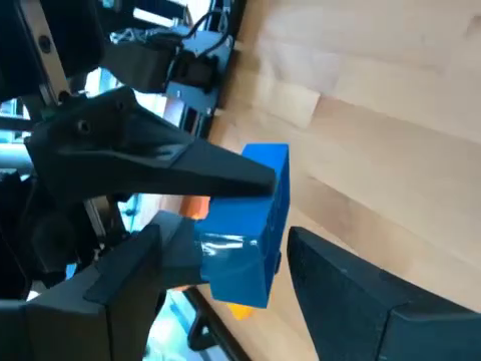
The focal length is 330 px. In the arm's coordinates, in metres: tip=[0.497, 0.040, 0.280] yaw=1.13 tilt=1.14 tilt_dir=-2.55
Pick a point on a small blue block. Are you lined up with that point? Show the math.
Small blue block: at (239, 232)
Going straight down, the gripper lands at: (227, 240)
Gap right in the image ≈ 0.009 m
Gap up in the image ≈ 0.003 m
Image right, in the arm's axes = (cos(yaw), sin(yaw)) = (cos(1.13), sin(1.13)) = (0.427, 0.904)
Image up, in the arm's axes = (-sin(yaw), cos(yaw)) = (-0.904, 0.427)
Move = gap right * image right + gap up * image up = 0.009 * (0.427, 0.904) + 0.003 * (-0.904, 0.427) = (0.001, 0.009) m
New position = tip + move = (0.497, 0.040) + (0.001, 0.009) = (0.498, 0.049) m
Length of the move = sqrt(0.001^2 + 0.009^2) = 0.009 m
Lined up (within 0.02 m)? 0.009 < 0.02, so yes
